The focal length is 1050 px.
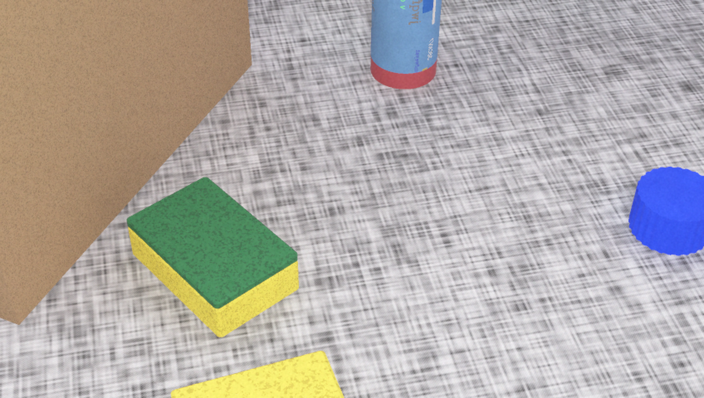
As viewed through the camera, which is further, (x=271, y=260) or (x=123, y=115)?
(x=123, y=115)

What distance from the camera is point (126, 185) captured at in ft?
2.341

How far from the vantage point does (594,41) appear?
2.861ft

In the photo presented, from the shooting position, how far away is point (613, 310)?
0.654 meters

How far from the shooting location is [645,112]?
2.631 feet

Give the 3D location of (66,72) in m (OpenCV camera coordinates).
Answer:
(-0.166, -0.074, 0.611)

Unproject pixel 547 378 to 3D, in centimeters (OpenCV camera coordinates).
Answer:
(11.4, 10.5, 61.5)

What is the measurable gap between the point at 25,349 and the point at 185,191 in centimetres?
14.0

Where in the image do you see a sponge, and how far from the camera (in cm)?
(213, 255), 64.1 cm

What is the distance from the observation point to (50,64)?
59.5 cm

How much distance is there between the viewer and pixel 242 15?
0.803 metres

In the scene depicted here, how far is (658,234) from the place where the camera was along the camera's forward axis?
2.242 feet

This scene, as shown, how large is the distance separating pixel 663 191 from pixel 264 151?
0.918 ft

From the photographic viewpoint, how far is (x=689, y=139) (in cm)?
77.8

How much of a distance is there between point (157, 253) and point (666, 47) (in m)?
0.464

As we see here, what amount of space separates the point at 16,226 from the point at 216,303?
0.124 metres

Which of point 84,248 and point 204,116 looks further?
point 204,116

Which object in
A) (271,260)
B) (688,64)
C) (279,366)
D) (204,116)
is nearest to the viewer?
(279,366)
